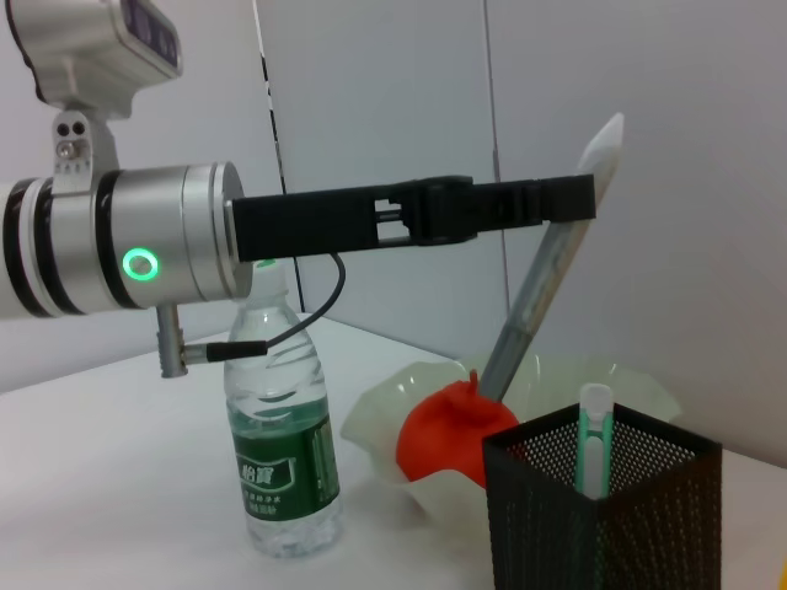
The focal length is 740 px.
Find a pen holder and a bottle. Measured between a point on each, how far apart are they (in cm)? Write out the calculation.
Pen holder: pixel (652, 535), depth ≈ 29.6 cm
Bottle: pixel (277, 396), depth ≈ 42.8 cm
Offset in the image plane ≈ 17.4 cm
Depth offset = 42.8 - 29.6 = 13.2 cm
Straight-line distance = √(offset in the image plane² + depth offset²) = √(17.4² + 13.2²) = 21.8 cm
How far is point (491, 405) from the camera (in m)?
0.485
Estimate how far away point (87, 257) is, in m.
0.305
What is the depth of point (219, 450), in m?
0.617
